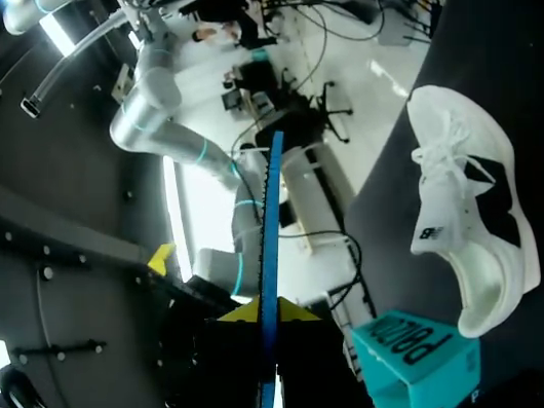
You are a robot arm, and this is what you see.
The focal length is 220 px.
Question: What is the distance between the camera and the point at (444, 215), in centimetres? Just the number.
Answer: 15.1

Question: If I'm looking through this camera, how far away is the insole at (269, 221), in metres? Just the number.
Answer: 0.102

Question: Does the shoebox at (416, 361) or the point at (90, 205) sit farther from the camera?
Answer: point at (90, 205)

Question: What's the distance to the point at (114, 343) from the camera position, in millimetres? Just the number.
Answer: 1666

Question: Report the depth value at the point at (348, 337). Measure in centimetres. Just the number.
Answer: 254.7

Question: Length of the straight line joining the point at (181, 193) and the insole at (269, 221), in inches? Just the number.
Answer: 154.2

